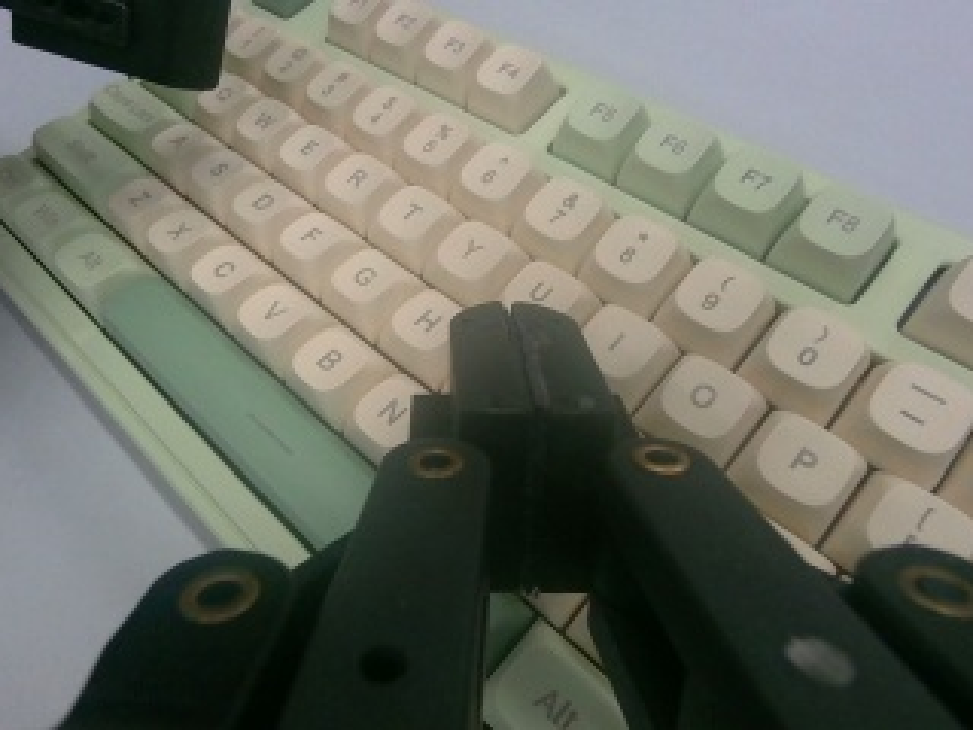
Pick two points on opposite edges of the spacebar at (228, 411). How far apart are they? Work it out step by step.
True size ≈ 1.8 cm
Endpoints: (204, 437), (268, 372)
Size in pixels = √((268 − 204)² + (437 − 372)²) = 91 px
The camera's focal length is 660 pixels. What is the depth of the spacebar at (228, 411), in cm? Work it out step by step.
Distance = focal length × true size ÷ size in pixels = 660 × 1.8 ÷ 91 = 13.1 cm
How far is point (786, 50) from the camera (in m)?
0.216
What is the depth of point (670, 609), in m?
0.056
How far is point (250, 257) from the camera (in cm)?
15.2
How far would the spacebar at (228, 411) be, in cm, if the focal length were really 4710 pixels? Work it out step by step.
Distance = focal length × true size ÷ size in pixels = 4710 × 1.8 ÷ 91 = 93.2 cm
